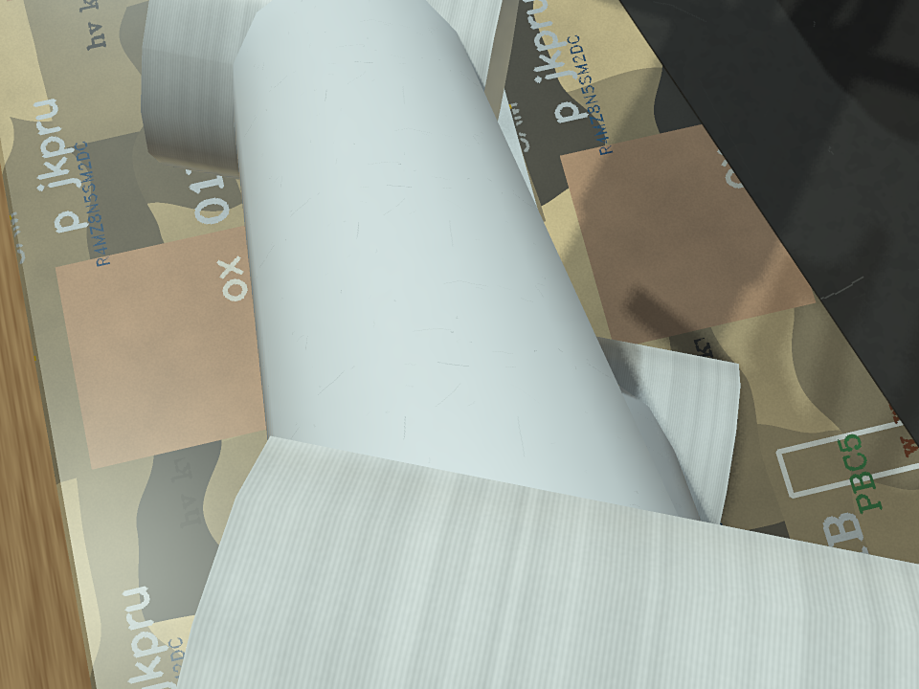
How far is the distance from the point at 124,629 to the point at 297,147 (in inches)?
13.23

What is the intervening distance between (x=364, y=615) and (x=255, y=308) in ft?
0.47

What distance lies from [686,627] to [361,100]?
0.547 feet

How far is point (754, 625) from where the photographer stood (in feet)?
0.58

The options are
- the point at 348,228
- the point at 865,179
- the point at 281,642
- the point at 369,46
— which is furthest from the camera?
the point at 865,179

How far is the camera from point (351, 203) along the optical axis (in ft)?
0.93

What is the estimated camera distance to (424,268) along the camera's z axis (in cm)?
25.8

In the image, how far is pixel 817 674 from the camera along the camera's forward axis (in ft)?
0.56

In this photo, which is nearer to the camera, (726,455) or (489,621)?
(489,621)

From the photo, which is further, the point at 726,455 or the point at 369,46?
the point at 726,455

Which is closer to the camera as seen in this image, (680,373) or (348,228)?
(348,228)

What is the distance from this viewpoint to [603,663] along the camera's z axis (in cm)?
17.1

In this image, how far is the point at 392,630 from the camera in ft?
0.56

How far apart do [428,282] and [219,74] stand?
15.5 cm

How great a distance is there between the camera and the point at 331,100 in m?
0.32

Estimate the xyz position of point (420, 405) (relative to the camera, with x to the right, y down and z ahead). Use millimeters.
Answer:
(-5, 8, 226)

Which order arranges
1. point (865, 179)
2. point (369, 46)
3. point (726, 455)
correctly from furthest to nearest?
point (865, 179) → point (726, 455) → point (369, 46)

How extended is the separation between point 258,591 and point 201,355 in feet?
1.55

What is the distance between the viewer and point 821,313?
646 mm

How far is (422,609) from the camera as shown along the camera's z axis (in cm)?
17.3

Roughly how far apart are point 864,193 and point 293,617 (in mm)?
523

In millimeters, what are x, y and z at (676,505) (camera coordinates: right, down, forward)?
(36, 27, 285)

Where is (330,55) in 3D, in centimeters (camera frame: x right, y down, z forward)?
(-2.5, -5.7, 34.1)
